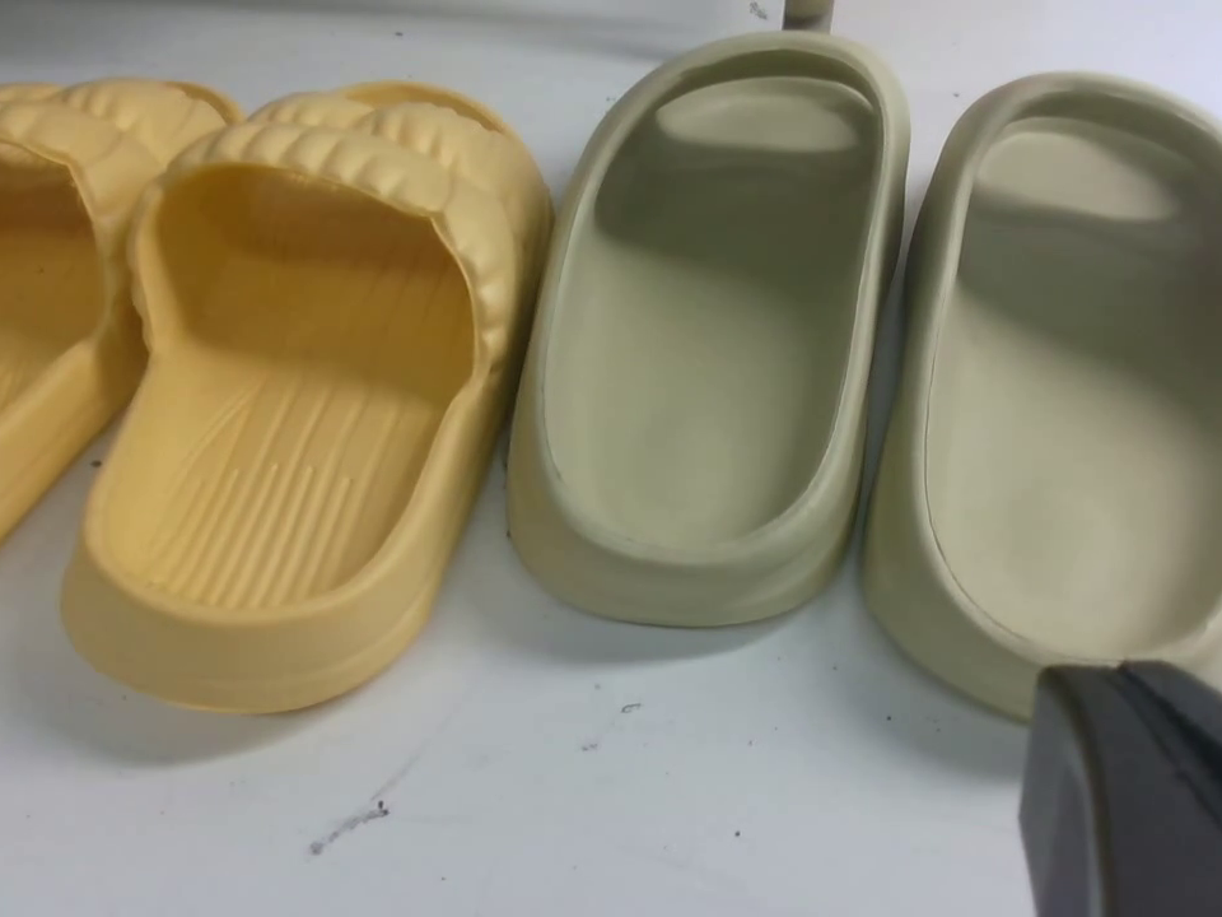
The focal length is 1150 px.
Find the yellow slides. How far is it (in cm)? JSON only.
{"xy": [306, 406], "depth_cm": 30.7}
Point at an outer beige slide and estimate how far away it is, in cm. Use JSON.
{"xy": [1095, 382], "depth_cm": 30.4}
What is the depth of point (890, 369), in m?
0.319
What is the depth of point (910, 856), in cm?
23.3
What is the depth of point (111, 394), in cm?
31.9
